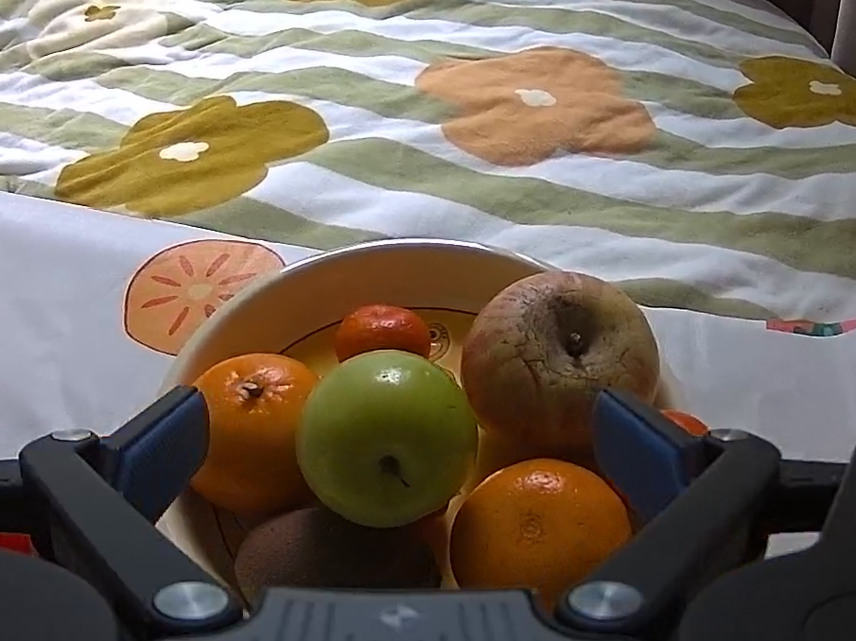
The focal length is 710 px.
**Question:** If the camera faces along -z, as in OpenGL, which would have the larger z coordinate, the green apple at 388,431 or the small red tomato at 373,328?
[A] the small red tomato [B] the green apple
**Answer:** B

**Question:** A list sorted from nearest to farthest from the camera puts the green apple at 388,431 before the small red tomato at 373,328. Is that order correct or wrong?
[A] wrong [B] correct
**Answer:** B

